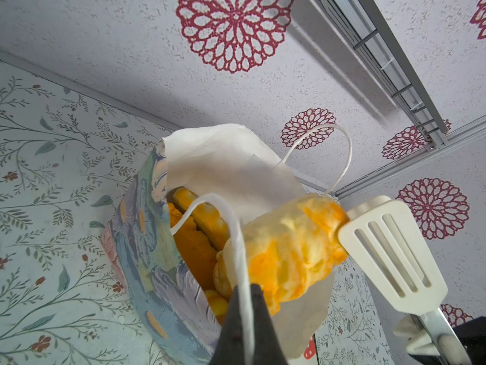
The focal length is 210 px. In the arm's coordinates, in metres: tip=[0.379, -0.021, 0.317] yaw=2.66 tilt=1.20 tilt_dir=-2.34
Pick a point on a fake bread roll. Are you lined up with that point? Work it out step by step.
Fake bread roll: pixel (294, 249)
Going straight down, the gripper lands at: (112, 330)
Gap right in the picture ≈ 0.056 m
Gap up in the picture ≈ 0.036 m
Picture right, in the arm's axes = (cos(yaw), sin(yaw)) = (cos(2.66), sin(2.66)) = (-0.886, 0.463)
Picture up, in the arm's axes = (-sin(yaw), cos(yaw)) = (-0.463, -0.886)
Move = gap right · picture right + gap up · picture up = 0.056 · (-0.886, 0.463) + 0.036 · (-0.463, -0.886) = (-0.066, -0.006) m
Goal = tip + move = (0.379, -0.021) + (-0.066, -0.006) = (0.313, -0.027) m
Length of the move = √((-0.066)² + (-0.006)²) = 0.066 m
Lined up (within 0.02 m)? 0.066 ≥ 0.02, so no
